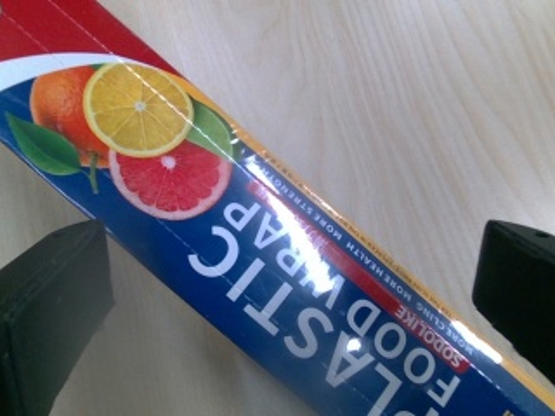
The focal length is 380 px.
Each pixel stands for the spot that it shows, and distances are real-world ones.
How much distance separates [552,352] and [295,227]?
0.063 meters

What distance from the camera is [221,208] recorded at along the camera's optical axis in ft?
0.346

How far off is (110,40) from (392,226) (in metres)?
0.140

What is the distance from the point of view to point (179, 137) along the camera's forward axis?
10.7 centimetres

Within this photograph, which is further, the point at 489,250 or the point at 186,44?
the point at 186,44

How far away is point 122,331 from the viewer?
0.462 feet

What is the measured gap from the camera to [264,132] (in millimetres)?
174

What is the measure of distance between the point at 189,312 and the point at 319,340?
64 millimetres

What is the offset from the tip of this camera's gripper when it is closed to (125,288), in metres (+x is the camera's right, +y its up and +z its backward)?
(-0.062, -0.025, -0.032)

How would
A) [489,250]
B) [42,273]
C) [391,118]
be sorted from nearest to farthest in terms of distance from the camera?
[42,273], [489,250], [391,118]

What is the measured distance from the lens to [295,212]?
0.362 ft

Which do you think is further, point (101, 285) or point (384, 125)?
point (384, 125)

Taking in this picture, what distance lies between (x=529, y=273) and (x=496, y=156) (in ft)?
0.488

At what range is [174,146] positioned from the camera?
0.347 feet

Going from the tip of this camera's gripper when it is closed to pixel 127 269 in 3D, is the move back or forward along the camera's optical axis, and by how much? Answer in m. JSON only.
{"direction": "forward", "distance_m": 0.033}

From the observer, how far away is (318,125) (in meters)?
0.182

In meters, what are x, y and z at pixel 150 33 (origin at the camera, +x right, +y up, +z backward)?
(-0.059, 0.080, -0.170)

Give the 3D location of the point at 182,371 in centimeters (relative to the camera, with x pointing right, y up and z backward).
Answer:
(-3.7, -6.3, -14.4)

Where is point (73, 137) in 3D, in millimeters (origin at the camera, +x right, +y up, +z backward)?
(-56, 19, -100)

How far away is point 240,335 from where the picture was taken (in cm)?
10.1

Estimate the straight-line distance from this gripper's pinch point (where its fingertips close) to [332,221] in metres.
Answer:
0.014

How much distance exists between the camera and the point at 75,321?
0.235ft

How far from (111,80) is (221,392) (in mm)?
119

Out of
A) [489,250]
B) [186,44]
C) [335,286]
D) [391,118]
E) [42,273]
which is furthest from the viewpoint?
[391,118]

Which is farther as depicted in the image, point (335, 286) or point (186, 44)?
point (186, 44)

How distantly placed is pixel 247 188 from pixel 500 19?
21.2cm

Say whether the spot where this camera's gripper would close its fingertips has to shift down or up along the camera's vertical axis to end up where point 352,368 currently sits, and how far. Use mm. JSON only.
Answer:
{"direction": "down", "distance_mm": 39}
